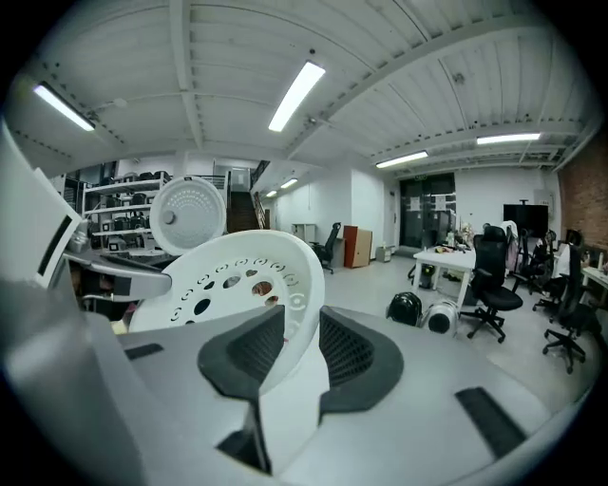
(1) The surface at (407,205) — depth in feet? Roughly is fine. Just the number.
Solution: 13
(2) So how far away from us is the surface at (332,210) in this picture in feet? Roughly is fine. Just the number.
Solution: 12
(3) Which sits closer to the camera, the surface at (272,271) or the surface at (252,153), in this frame?
Solution: surface at (272,271)
(4) The surface at (346,238) or the surface at (282,133), which one's closer?
Solution: surface at (282,133)
(5) Give an estimate of the distance between the surface at (282,133) and the surface at (252,153). In feet, please. Roughly is fine. Just the number.
Solution: 3
(6) distance camera the surface at (287,114)
In feet, please. Roughly is fine. Just the number.
Solution: 5
